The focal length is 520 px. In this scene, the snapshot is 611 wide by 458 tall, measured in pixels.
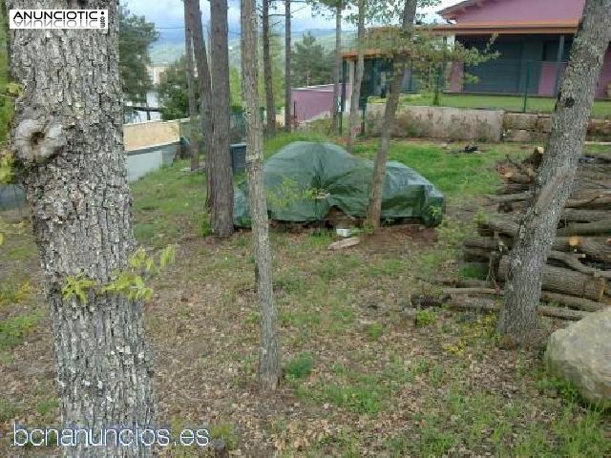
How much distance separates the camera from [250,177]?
458 centimetres

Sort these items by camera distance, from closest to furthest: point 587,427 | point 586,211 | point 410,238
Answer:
point 587,427 < point 586,211 < point 410,238

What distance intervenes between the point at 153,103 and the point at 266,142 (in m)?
39.7

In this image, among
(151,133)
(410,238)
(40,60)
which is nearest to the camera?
(40,60)

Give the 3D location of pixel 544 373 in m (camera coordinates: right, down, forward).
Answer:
(2.26, 1.37, 4.88)

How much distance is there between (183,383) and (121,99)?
370 cm

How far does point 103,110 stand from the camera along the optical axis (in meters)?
2.17

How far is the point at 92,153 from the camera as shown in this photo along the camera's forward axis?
2.17m

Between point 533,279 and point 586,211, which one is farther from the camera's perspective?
point 586,211

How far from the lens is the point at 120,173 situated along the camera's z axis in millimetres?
2297

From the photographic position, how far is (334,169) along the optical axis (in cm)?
928

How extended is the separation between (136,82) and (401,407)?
38607 millimetres

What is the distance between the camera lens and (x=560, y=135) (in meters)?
4.75

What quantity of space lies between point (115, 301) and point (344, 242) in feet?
21.0

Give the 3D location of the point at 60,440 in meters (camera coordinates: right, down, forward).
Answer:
(-1.31, 1.13, 2.77)

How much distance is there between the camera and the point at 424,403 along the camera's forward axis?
468cm

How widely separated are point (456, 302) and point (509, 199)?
9.39 ft

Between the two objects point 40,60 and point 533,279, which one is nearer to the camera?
point 40,60

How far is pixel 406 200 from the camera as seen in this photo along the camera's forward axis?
9.01 metres

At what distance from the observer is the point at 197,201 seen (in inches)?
493

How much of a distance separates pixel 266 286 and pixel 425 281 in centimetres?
301

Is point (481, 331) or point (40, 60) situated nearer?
point (40, 60)

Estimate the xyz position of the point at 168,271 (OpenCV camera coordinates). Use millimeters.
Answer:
(-2183, 677, 8234)
